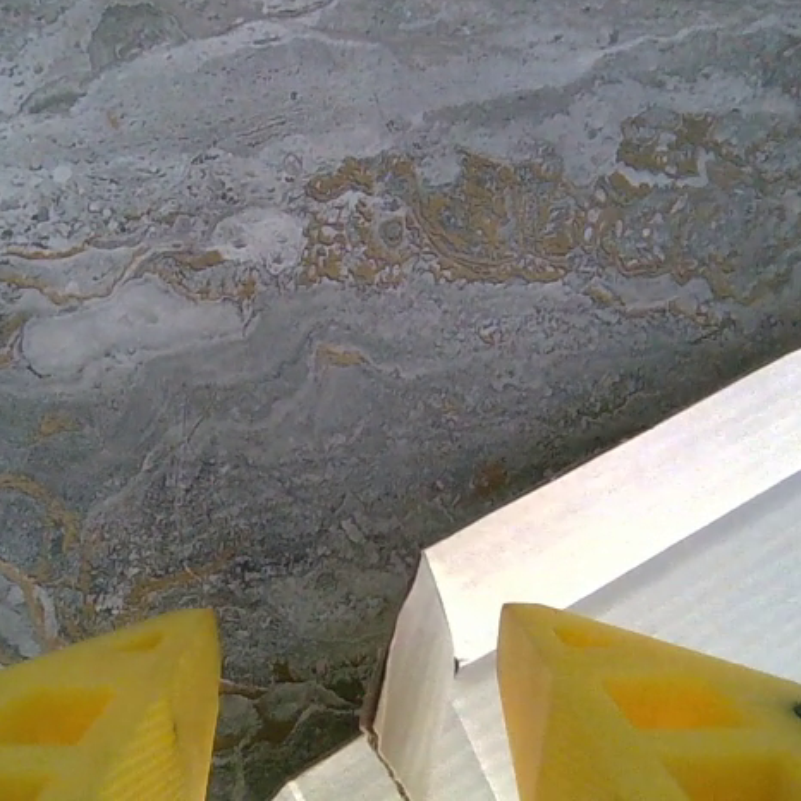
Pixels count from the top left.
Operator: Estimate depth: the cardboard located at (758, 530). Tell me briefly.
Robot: Looks like 140 mm.
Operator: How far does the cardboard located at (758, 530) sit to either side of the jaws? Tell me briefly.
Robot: Maybe 85 mm right.
